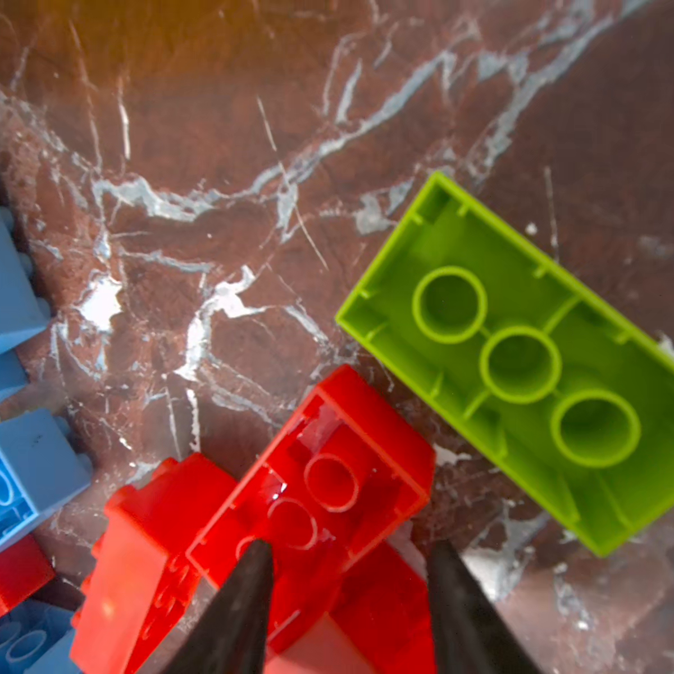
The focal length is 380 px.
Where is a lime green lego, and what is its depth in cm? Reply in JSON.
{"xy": [608, 431], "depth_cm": 6.9}
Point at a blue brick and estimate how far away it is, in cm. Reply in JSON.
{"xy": [20, 471], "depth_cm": 12.5}
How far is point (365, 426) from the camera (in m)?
0.081
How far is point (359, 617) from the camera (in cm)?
8.9
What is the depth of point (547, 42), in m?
0.075
